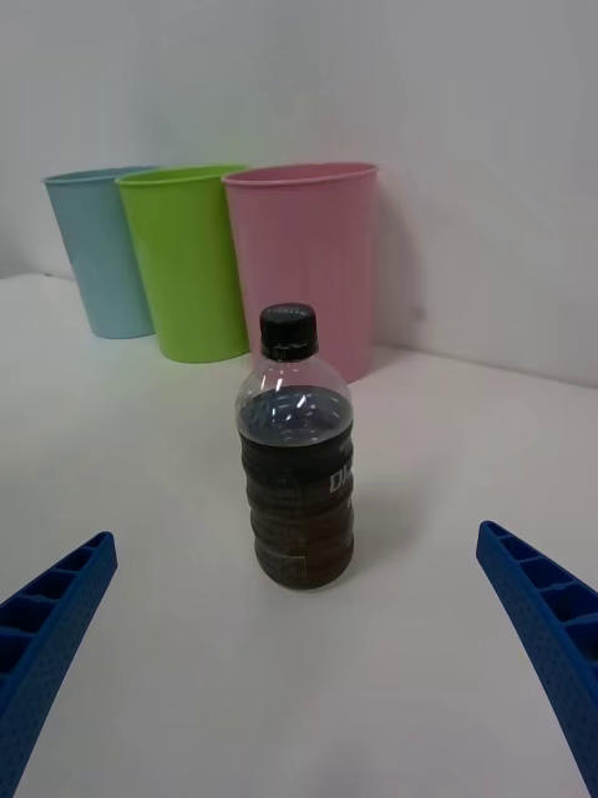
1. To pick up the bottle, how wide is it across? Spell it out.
Seven centimetres.
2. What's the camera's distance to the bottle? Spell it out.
Twenty-seven centimetres.
